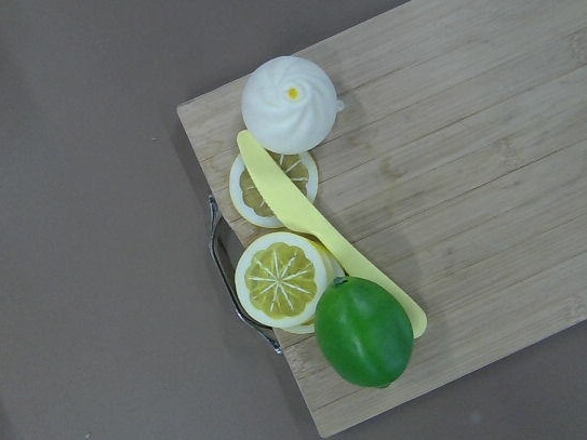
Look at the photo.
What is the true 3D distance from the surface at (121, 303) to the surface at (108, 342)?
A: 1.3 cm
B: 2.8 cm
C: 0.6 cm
B: 2.8 cm
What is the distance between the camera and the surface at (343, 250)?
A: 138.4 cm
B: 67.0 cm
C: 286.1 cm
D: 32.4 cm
D: 32.4 cm
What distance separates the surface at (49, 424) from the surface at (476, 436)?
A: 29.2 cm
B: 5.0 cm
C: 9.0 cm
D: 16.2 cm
A: 29.2 cm
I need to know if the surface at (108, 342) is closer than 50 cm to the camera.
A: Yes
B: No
A: Yes
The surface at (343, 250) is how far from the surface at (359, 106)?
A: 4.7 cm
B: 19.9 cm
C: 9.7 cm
C: 9.7 cm
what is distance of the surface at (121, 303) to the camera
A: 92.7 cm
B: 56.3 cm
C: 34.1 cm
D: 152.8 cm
C: 34.1 cm
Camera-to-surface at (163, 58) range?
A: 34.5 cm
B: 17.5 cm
A: 34.5 cm
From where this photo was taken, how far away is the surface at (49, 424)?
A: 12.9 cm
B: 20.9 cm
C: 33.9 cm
C: 33.9 cm
